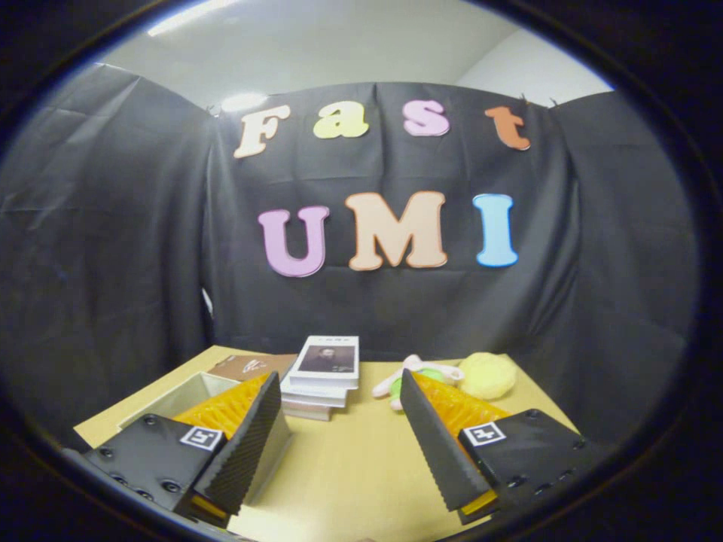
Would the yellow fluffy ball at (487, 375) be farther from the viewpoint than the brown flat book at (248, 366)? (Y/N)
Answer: N
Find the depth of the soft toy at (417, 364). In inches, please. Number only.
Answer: 22.6
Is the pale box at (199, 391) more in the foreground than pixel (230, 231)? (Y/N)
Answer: Y
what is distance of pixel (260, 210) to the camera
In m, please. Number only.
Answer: 0.981
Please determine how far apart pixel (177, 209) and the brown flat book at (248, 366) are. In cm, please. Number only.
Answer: 80.8
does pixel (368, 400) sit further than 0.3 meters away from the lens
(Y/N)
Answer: Y
